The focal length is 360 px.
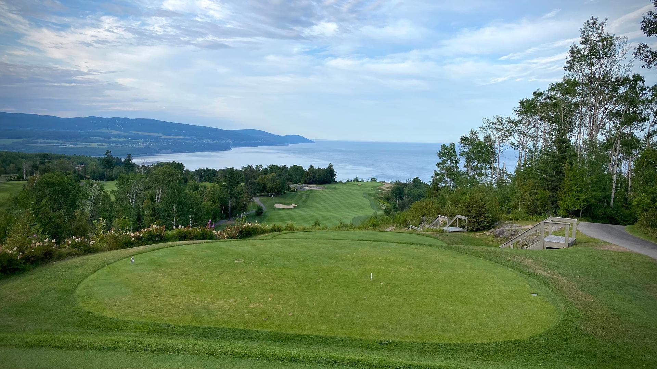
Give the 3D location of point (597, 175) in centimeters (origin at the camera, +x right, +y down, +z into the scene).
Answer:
(2048, -72, 2706)

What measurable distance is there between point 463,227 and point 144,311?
66.5 feet

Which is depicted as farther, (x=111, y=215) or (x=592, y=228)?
(x=111, y=215)

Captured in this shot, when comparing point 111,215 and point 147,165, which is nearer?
point 111,215

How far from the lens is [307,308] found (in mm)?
7281

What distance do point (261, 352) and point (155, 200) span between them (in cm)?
5462

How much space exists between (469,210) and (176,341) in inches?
792

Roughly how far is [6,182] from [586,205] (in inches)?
3208

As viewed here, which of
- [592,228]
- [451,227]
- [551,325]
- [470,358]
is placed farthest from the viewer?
[451,227]

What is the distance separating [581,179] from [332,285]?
23425mm

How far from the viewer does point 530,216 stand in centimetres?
2591

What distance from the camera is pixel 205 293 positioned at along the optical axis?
26.3ft

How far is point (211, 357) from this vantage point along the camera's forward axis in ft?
17.1

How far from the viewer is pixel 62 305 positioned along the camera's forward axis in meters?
7.31

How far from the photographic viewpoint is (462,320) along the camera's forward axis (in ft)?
22.6

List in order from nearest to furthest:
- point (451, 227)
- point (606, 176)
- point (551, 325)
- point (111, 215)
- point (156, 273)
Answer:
point (551, 325), point (156, 273), point (451, 227), point (606, 176), point (111, 215)

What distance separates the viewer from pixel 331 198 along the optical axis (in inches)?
3142

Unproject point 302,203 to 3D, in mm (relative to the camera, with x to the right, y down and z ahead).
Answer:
(-5507, 3975, 75688)

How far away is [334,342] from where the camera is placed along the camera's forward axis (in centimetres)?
595

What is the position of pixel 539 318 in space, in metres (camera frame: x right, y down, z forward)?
(4.24, 2.70, 7.12)

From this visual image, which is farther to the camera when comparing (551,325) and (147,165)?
(147,165)

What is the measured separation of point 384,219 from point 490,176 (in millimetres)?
25194

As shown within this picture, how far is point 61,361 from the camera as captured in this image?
16.5 ft
